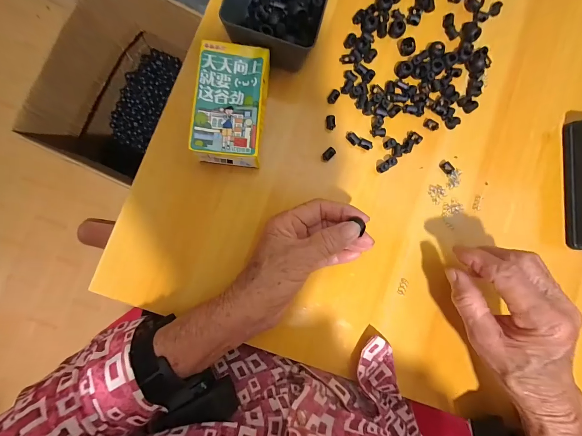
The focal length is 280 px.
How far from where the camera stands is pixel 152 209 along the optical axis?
0.282m

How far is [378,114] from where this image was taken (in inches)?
11.92

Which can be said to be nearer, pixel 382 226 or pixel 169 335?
pixel 169 335

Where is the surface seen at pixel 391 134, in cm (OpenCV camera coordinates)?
(11.2, -9.3, 30.9)

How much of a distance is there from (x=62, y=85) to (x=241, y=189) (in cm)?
54.6

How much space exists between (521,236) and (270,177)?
29.4 centimetres

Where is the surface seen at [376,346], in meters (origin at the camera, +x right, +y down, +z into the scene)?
(0.088, 0.132, 0.285)

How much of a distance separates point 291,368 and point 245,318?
10.6 centimetres

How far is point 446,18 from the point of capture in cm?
31.8

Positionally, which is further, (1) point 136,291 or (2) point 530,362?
(1) point 136,291

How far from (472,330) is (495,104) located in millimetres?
257

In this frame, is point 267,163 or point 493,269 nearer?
point 493,269

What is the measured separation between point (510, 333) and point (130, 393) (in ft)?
0.961

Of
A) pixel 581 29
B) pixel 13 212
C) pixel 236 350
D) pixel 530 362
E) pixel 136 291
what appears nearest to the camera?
pixel 530 362

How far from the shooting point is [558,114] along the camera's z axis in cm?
33.1

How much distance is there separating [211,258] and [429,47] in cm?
33.5

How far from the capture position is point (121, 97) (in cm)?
73.5

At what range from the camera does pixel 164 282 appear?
27.9 cm

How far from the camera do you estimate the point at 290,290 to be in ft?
0.710

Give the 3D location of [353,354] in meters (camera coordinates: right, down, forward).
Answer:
(0.066, 0.143, 0.291)

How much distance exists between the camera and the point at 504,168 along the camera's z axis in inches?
12.65

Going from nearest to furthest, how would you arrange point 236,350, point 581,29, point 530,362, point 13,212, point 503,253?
point 530,362
point 503,253
point 236,350
point 581,29
point 13,212

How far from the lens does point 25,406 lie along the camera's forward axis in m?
0.205
